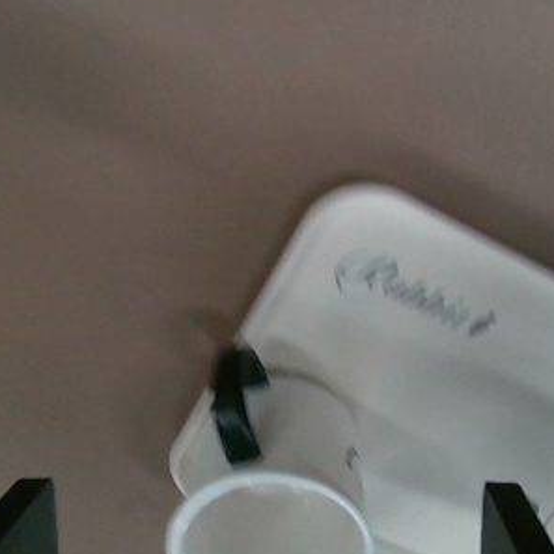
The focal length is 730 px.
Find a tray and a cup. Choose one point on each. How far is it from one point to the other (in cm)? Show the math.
Tray: pixel (484, 370), depth ~ 38.9 cm
Cup: pixel (267, 541), depth ~ 38.2 cm
Difference across the image ~ 14.7 cm
Depth difference = 38.9 - 38.2 = 0.7 cm
Total distance = sqrt(difference across the image**2 + depth difference**2) = sqrt(14.7**2 + 0.7**2) = 14.7 cm
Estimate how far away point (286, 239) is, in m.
0.36
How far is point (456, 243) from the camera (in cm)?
35.7
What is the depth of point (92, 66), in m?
0.33
